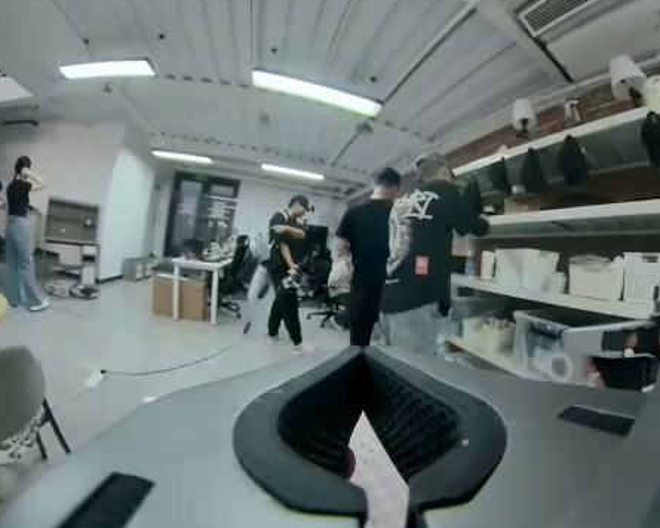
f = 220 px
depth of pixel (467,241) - 2.01 meters
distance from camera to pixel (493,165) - 1.08 meters
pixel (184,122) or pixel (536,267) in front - Pixel (536,267)
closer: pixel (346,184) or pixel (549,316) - Pixel (549,316)
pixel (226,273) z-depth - 2.98 meters
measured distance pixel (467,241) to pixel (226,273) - 3.00 meters
